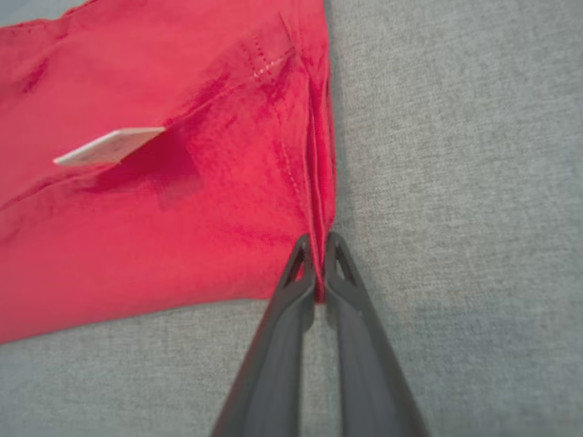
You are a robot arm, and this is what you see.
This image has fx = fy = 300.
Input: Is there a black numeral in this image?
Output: No.
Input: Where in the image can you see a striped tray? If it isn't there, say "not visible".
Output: not visible
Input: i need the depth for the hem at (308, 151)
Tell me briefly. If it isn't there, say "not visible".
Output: Depth: 12.5 centimeters.
